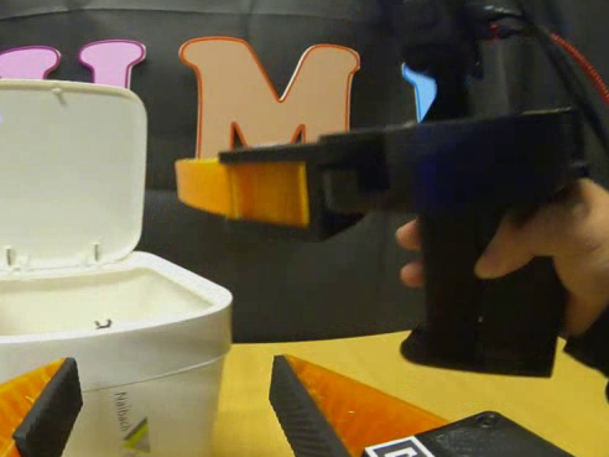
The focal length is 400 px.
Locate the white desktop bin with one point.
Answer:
(92,396)

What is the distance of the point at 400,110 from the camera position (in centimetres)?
70.8

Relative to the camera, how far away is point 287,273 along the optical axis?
0.73 m

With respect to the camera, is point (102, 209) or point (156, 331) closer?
point (156, 331)

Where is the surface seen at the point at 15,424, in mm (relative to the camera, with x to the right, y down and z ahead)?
(-75, 70, 78)

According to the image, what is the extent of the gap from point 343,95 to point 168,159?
0.34m

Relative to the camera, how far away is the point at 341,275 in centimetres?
75.6

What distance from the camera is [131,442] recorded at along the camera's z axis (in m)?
0.21

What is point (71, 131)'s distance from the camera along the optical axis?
0.960ft

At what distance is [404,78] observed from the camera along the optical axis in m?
0.69

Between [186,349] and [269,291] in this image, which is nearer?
[186,349]

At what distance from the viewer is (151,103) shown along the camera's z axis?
589 mm

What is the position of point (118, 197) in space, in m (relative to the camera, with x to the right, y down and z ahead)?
(-0.179, -0.032, 0.346)

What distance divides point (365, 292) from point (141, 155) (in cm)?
56.4

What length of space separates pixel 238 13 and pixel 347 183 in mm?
643

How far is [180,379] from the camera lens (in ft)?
0.73

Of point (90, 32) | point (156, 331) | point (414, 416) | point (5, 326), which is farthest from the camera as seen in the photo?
point (90, 32)

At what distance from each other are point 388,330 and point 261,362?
11.90 inches
